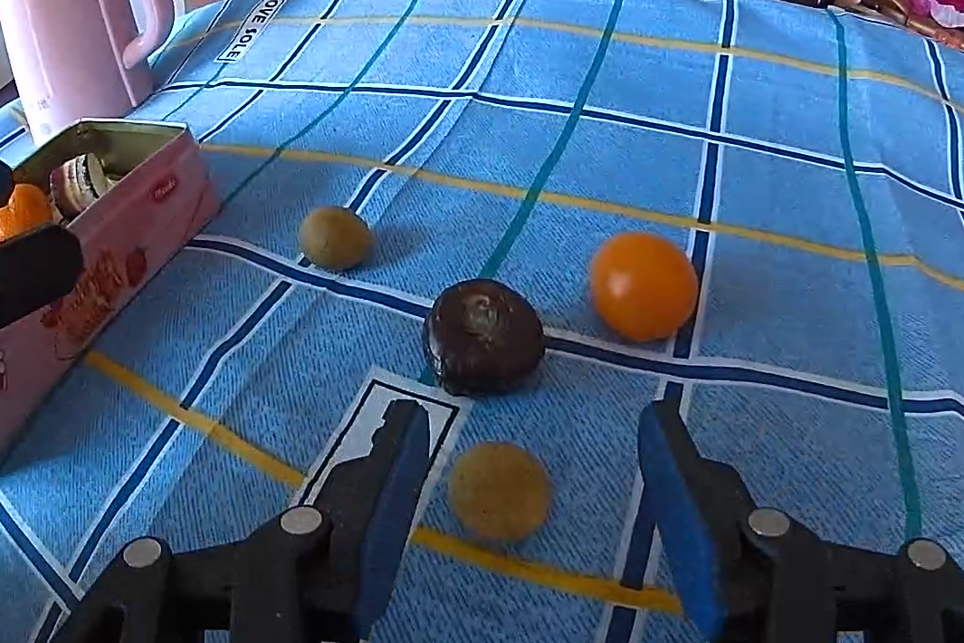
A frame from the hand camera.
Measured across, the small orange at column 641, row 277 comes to 4 centimeters.
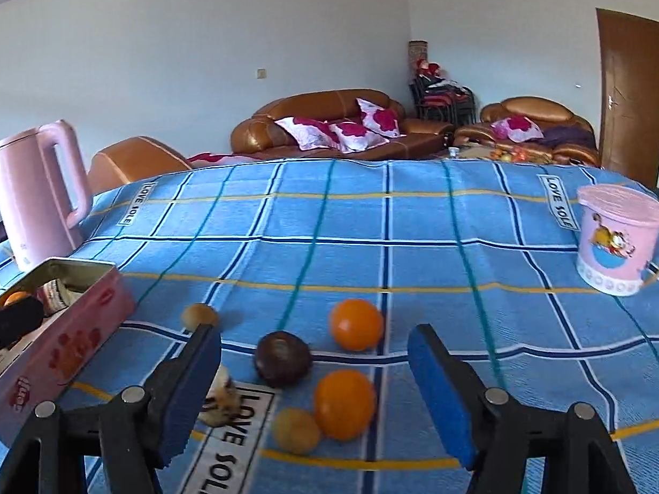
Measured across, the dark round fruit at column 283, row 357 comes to 4 centimeters.
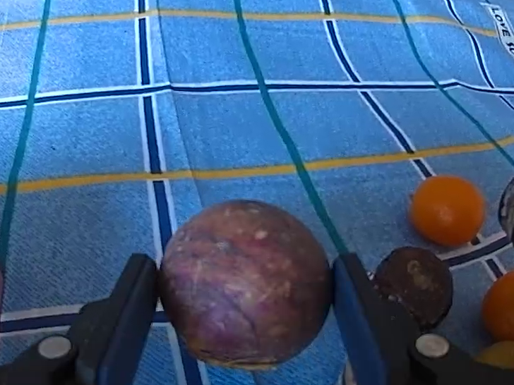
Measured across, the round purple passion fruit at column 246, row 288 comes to 4 centimeters.
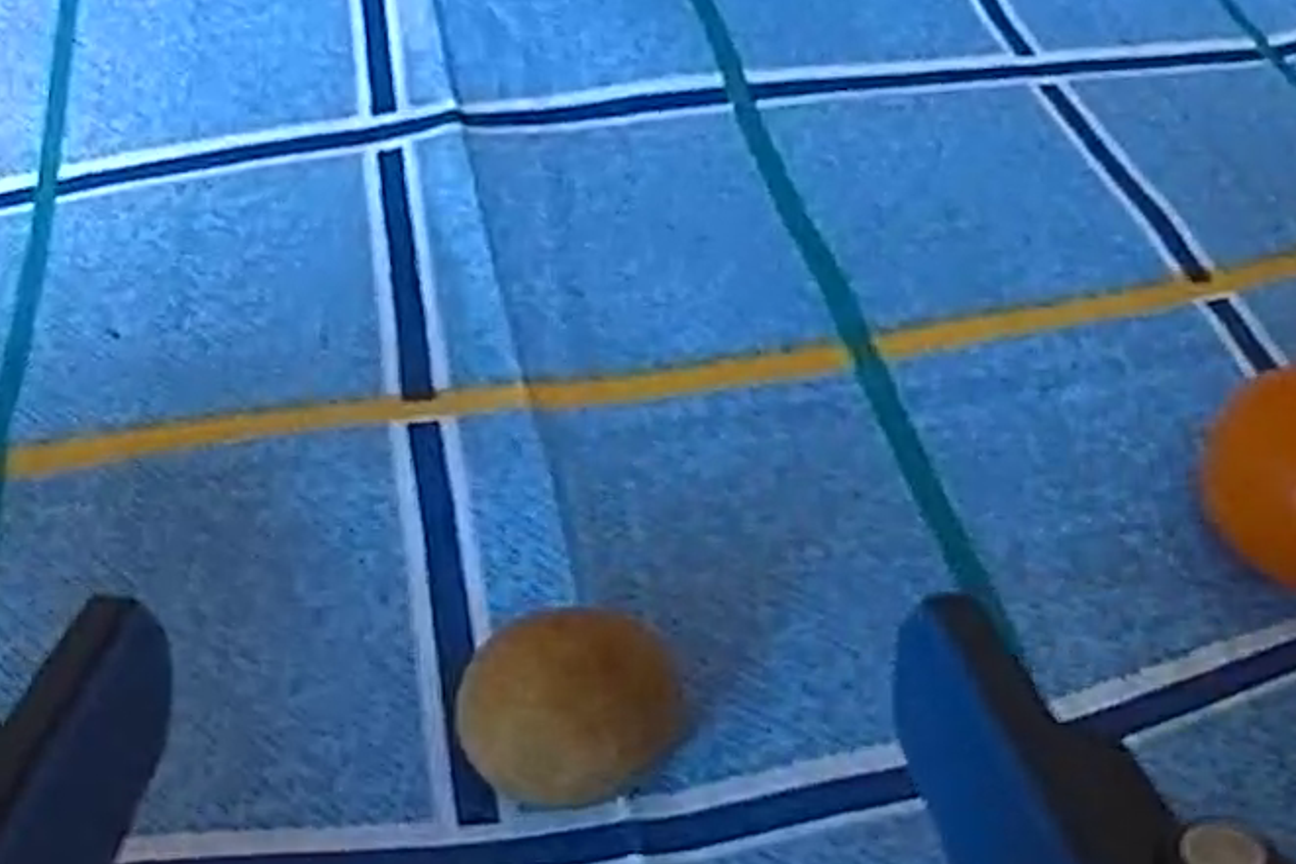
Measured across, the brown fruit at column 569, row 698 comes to 3 centimeters.
